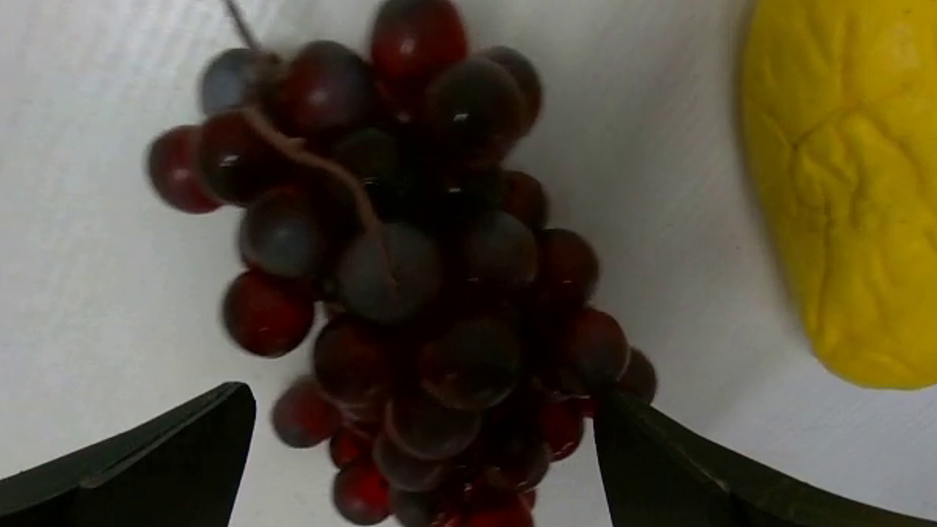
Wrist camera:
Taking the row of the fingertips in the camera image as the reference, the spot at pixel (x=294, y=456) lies below it.
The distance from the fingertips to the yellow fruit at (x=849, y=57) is 115 mm.
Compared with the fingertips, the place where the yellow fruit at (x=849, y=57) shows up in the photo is higher.
